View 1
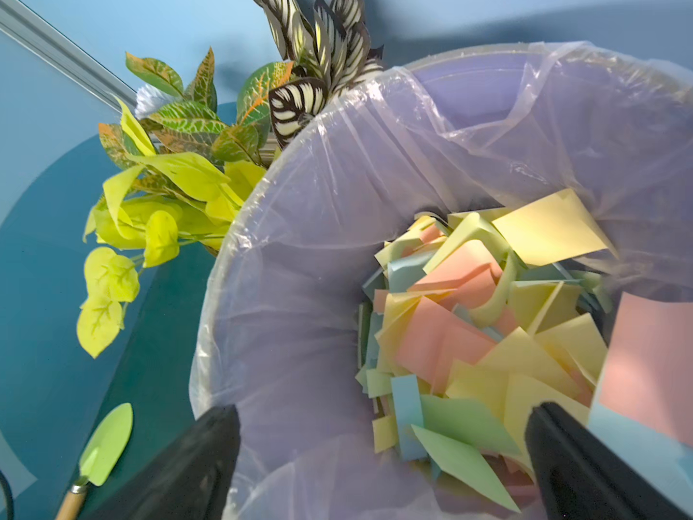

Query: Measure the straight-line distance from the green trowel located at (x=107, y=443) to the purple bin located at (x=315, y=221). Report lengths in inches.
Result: 22.1
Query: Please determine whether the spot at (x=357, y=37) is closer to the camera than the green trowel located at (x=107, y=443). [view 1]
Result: yes
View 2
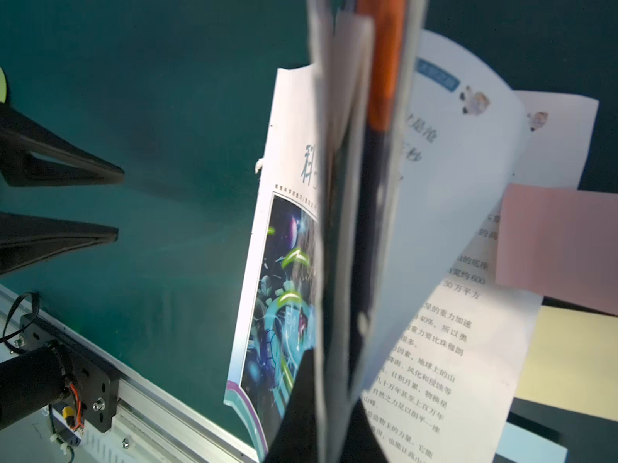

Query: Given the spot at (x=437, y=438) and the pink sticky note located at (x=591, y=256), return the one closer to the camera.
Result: pink sticky note located at (x=591, y=256)
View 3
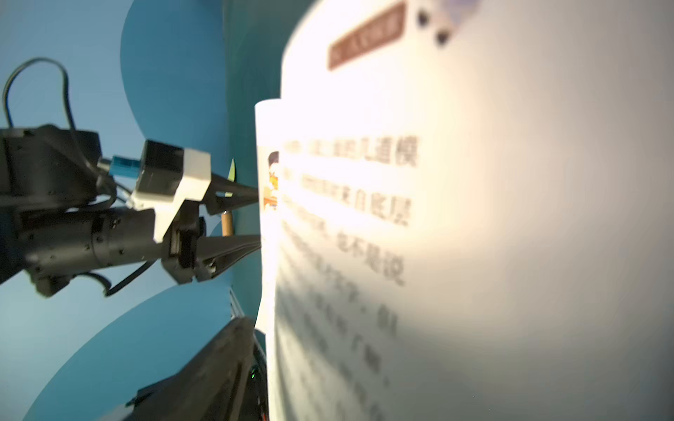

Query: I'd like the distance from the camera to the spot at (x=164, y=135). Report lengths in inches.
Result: 20.9
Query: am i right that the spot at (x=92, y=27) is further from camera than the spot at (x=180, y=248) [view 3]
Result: yes
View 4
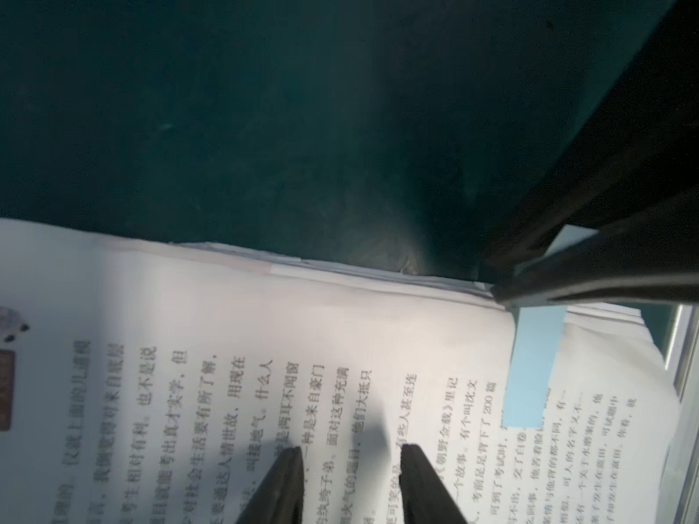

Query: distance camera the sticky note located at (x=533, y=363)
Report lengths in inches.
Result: 4.5
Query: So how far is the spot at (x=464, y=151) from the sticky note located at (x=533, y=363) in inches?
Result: 3.3
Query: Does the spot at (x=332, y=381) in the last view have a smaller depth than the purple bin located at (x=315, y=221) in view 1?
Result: yes
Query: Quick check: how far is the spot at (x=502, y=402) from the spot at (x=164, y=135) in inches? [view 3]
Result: 26.1
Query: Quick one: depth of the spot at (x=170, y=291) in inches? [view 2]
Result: 10.2
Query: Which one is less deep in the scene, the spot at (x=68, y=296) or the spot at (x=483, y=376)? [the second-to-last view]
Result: spot at (x=483, y=376)
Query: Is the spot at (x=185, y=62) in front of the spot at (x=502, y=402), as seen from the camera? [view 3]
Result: no
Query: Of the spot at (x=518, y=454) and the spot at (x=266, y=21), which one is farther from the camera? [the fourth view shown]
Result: spot at (x=518, y=454)
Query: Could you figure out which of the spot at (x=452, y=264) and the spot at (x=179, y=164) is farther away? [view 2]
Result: spot at (x=179, y=164)
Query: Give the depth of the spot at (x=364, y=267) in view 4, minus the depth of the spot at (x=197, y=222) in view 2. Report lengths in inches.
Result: -5.1
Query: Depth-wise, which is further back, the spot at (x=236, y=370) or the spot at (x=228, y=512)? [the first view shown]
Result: spot at (x=236, y=370)
